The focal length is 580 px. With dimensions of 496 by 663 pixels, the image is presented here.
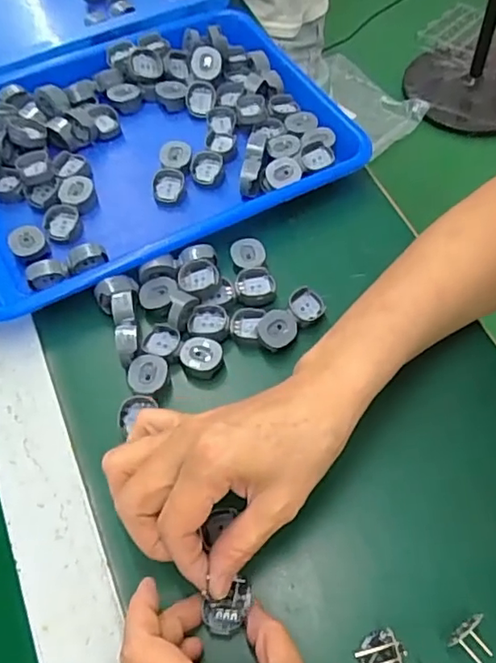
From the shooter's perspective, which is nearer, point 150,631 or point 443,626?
point 150,631

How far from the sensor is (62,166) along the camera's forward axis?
1.635 feet

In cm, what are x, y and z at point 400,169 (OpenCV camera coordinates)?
(41.5, -43.1, 157.2)

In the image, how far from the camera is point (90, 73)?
554 mm

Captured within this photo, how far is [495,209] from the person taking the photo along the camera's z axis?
39.0 centimetres

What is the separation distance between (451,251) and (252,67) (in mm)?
305

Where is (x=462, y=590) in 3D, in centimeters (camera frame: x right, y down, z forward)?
(12.4, 15.0, 31.3)

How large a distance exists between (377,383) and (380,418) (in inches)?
2.55

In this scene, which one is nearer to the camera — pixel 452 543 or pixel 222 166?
pixel 452 543

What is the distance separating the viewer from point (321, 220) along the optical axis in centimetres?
46.4

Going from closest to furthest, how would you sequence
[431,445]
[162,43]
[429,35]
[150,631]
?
[150,631] → [431,445] → [162,43] → [429,35]

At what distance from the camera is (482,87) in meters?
1.657

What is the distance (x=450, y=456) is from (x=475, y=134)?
1.486 meters

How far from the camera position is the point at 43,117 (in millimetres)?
520

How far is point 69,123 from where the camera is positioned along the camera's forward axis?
502 mm

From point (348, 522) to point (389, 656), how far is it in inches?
3.06

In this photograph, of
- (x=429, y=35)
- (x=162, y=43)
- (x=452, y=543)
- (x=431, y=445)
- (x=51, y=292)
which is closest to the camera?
(x=452, y=543)

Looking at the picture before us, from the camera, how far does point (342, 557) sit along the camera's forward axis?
0.330m

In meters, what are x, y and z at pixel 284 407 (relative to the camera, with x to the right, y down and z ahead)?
(0.019, 0.040, 0.298)

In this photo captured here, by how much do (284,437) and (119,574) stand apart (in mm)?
138

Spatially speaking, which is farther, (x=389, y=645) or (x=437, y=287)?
(x=437, y=287)

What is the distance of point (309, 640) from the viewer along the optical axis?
0.304 meters

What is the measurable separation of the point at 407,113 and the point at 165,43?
1221 mm
